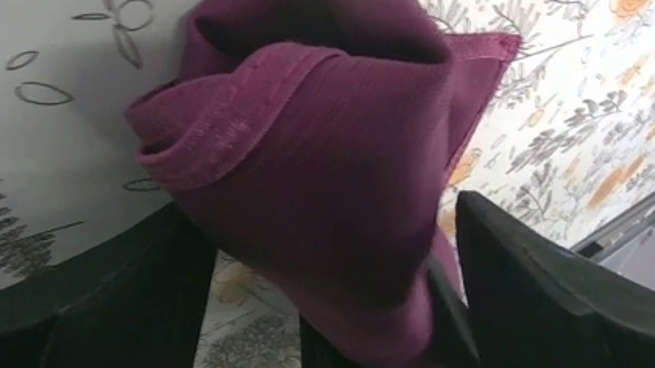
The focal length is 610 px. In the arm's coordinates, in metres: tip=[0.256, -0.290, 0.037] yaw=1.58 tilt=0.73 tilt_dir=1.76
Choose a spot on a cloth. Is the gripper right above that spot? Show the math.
Cloth: at (311, 128)
Going straight down, the gripper lands at: (333, 201)
Error right in the picture ~ -0.018 m
Error up in the picture ~ 0.046 m
Picture right, in the arm's axes = (cos(yaw), sin(yaw)) = (cos(1.58), sin(1.58)) = (-0.009, 1.000)
Picture up, in the arm's axes = (-sin(yaw), cos(yaw)) = (-1.000, -0.009)
Move = error right * picture right + error up * picture up = -0.018 * (-0.009, 1.000) + 0.046 * (-1.000, -0.009) = (-0.046, -0.018) m
Goal = tip + move = (0.256, -0.290) + (-0.046, -0.018) = (0.210, -0.308) m
Length of the move = sqrt((-0.046)**2 + (-0.018)**2) = 0.049 m
Lined up (within 0.02 m)? 0.049 >= 0.02, so no
